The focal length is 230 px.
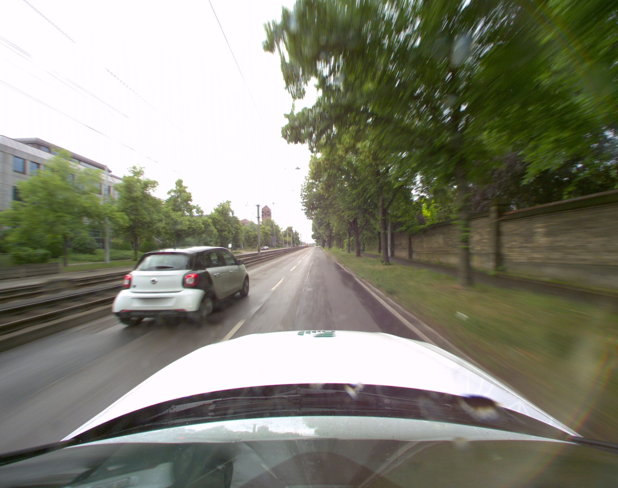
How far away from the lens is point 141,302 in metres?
3.48

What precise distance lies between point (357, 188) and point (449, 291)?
9.35 metres

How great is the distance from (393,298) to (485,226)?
24.4 ft

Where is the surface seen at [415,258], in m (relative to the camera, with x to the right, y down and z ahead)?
(7.53, 1.19, 17.06)

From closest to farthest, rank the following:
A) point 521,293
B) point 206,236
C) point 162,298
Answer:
point 162,298 → point 521,293 → point 206,236

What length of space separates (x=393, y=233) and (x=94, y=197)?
85.4 feet

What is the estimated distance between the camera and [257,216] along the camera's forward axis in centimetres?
3295

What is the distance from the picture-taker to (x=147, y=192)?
26526mm

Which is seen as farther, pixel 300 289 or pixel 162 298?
pixel 300 289

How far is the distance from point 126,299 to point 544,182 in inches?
901

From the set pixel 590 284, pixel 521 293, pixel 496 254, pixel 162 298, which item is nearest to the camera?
pixel 162 298

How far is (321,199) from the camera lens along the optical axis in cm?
2235

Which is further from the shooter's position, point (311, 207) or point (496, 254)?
point (311, 207)

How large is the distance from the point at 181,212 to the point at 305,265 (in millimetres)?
21259

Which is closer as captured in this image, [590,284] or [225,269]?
[225,269]

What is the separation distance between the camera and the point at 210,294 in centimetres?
467

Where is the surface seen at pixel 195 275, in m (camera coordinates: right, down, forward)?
(-2.16, 0.59, 4.24)

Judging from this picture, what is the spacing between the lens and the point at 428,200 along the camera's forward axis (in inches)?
596

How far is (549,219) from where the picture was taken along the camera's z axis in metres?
7.43

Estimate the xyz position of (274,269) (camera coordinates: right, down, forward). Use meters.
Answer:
(-2.34, 1.61, 13.77)

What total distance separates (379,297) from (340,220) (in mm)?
24164

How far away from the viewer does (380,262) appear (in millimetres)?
14498

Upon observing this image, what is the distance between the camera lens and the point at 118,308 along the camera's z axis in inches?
135
